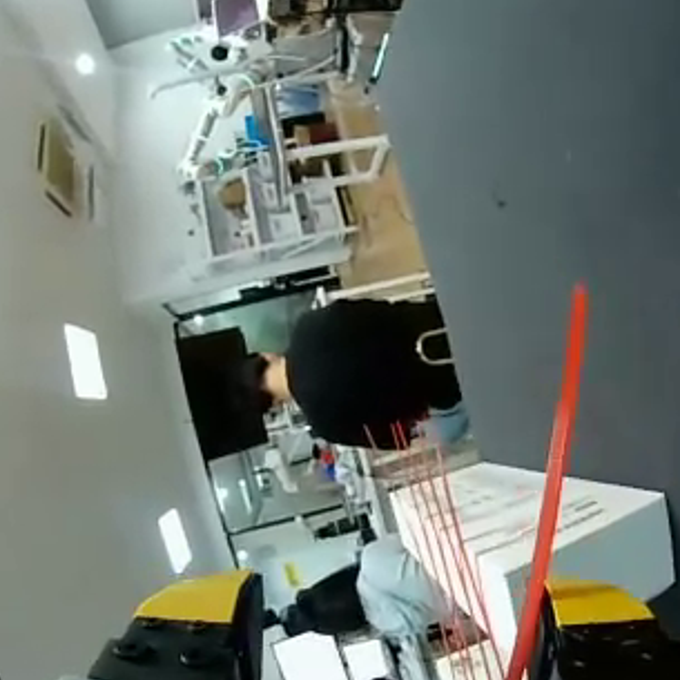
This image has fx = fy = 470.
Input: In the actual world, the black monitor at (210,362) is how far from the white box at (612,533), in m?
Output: Roughly 2.215 m
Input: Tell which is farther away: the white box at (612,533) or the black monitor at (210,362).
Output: The black monitor
